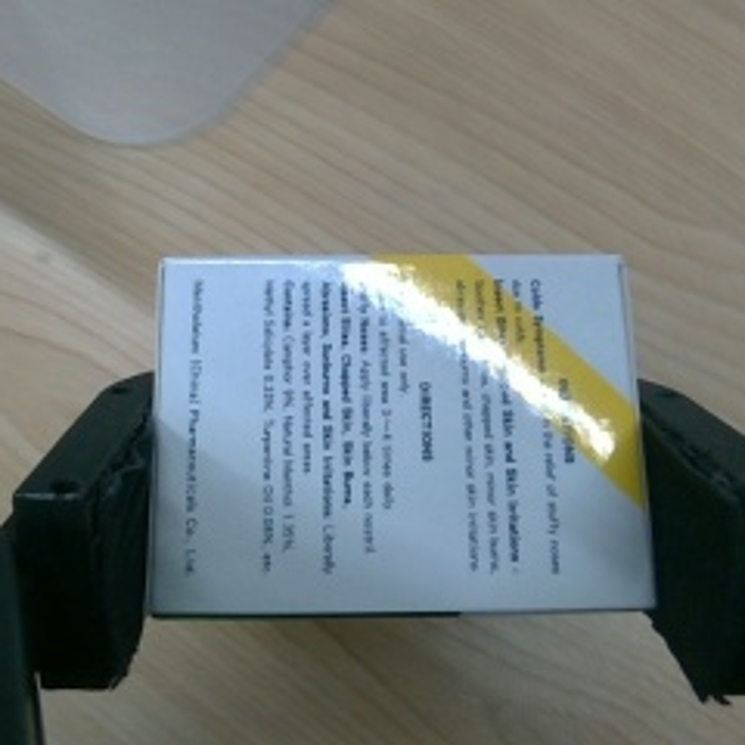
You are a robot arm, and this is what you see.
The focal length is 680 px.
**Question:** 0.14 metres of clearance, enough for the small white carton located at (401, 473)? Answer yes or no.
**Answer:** yes

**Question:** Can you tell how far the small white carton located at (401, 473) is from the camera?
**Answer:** Roughly 8.4 centimetres.

